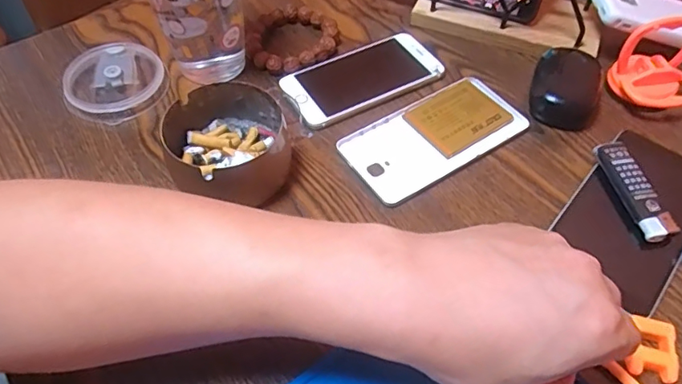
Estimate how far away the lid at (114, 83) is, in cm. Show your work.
Opposite edges: (61, 81), (167, 81)
Real span across the line of sight: about 9.0 cm
Span in pixels = 167 - 61 = 106 px
Focal length: about 520 px
Depth = focal length * real span / span in pixels = 520 * 9.0 / 106 = 44.2 cm
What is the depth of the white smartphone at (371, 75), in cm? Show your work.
Opposite edges: (294, 106), (430, 51)
Real span across the line of sight: about 12.7 cm
Span in pixels = sqrt((430 - 294)^2 + (106 - 51)^2) = 147 px
Depth = focal length * real span / span in pixels = 520 * 12.7 / 147 = 44.9 cm
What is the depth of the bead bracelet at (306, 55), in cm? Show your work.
Opposite edges: (247, 41), (340, 41)
Real span across the line of sight: about 8.6 cm
Span in pixels = 340 - 247 = 93 px
Depth = focal length * real span / span in pixels = 520 * 8.6 / 93 = 48.1 cm
